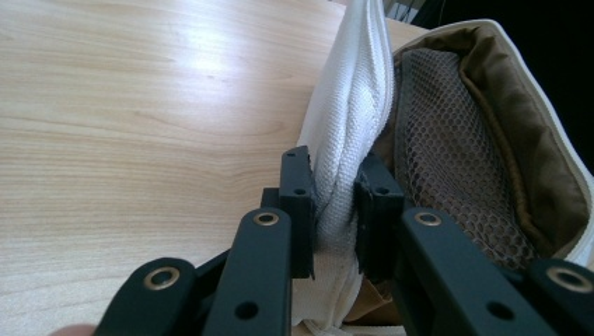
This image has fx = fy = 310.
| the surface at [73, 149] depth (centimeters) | 15.5 |
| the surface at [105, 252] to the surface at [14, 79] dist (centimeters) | 11.7 |
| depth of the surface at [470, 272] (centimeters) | 5.6 |
